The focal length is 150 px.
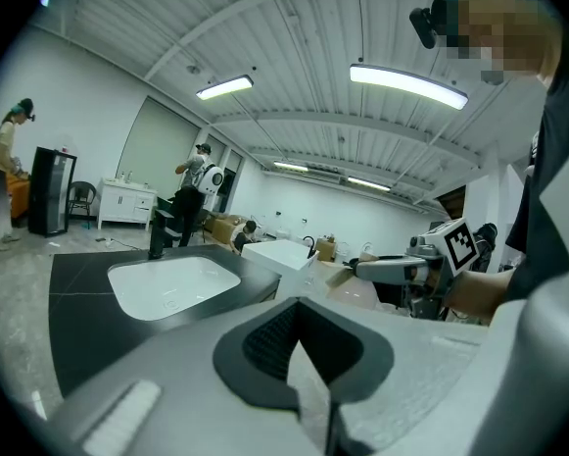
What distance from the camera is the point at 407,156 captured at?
2.197 m

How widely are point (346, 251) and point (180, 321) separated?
488.2 cm

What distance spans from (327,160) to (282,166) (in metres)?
1.593

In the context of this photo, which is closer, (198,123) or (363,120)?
(363,120)

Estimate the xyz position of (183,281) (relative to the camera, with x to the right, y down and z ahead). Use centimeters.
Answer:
(-37.0, 19.7, 47.3)

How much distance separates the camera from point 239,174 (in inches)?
179.73

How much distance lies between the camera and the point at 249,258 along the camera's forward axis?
1689 mm

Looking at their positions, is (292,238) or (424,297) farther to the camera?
(292,238)

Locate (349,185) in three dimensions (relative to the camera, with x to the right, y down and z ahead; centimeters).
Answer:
(211.7, -139.1, 447.8)

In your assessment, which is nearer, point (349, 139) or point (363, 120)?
point (363, 120)

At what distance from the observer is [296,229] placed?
16.584ft

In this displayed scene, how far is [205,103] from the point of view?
8.114 ft

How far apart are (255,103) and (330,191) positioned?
3.415 m

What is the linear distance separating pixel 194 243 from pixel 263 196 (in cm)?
324.0

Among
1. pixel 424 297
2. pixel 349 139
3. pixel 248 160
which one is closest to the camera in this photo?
pixel 424 297

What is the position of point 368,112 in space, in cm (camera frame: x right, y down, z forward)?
(123.6, -173.9, 165.5)

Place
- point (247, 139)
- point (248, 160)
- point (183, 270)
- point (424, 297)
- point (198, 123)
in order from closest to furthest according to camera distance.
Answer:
1. point (424, 297)
2. point (183, 270)
3. point (198, 123)
4. point (247, 139)
5. point (248, 160)

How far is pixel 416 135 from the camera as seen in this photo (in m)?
1.484

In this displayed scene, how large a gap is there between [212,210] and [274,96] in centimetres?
350.4

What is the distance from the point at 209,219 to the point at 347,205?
4.182 metres

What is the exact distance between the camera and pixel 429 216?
368.5 centimetres

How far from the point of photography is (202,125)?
304.7 cm

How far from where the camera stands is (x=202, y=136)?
3.185m
